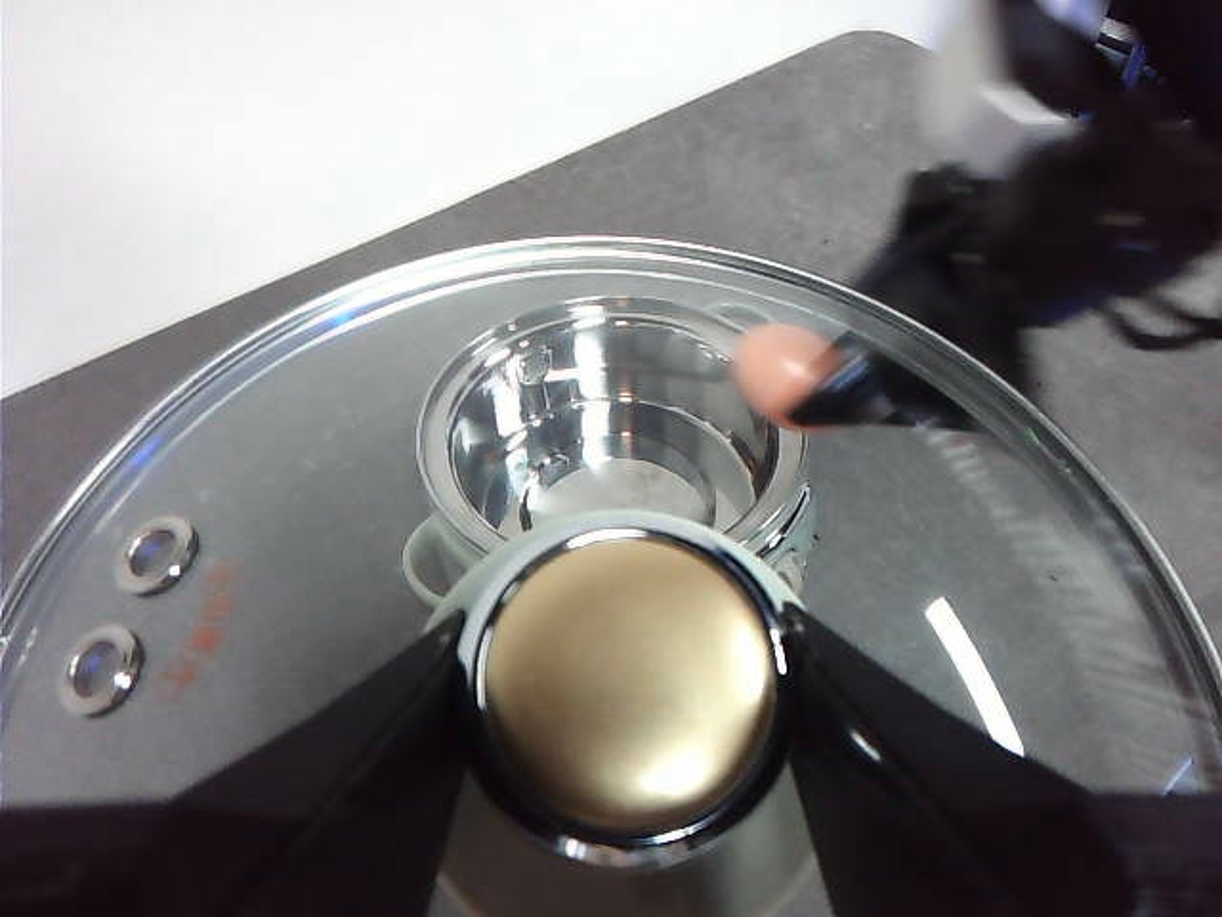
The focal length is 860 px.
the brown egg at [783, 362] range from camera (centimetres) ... 23.7
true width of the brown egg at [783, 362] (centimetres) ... 2.5
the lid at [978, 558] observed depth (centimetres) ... 61.7
